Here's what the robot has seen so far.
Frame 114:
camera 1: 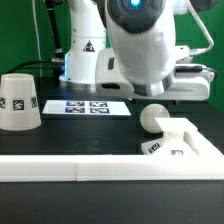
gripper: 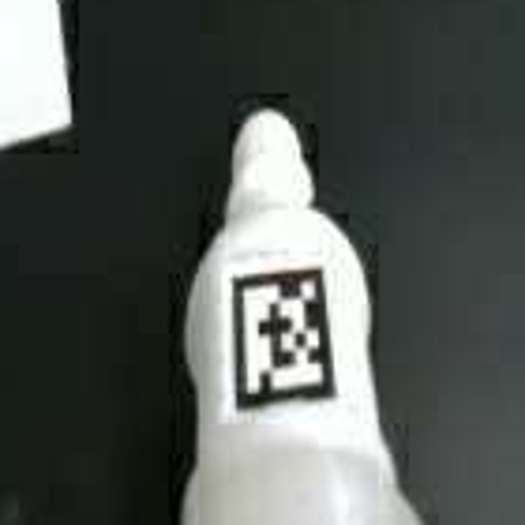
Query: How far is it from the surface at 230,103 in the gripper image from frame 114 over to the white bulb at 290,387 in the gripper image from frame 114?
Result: 9.4 cm
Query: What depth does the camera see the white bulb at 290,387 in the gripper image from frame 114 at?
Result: 11.7 cm
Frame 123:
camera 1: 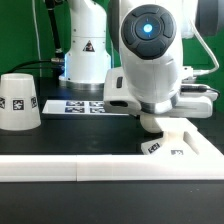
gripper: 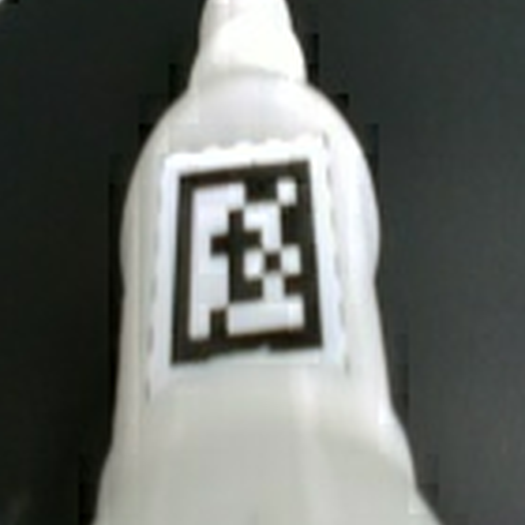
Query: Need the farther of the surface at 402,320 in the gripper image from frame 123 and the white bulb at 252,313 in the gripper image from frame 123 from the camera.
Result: the surface at 402,320 in the gripper image from frame 123
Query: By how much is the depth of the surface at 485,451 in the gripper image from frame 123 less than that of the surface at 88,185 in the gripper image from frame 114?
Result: 6.5 cm
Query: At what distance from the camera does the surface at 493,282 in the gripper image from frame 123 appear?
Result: 13.3 cm
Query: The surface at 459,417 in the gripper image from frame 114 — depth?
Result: 16.6 cm
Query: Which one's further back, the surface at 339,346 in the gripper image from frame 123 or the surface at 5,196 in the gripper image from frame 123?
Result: the surface at 5,196 in the gripper image from frame 123
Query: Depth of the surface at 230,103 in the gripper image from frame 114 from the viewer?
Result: 19.9 cm
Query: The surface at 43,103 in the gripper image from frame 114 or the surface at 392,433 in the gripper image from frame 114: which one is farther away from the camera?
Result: the surface at 43,103 in the gripper image from frame 114
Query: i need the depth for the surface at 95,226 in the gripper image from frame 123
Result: 13.2 cm
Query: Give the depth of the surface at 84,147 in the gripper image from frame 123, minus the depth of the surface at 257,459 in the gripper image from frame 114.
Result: 3.2 cm
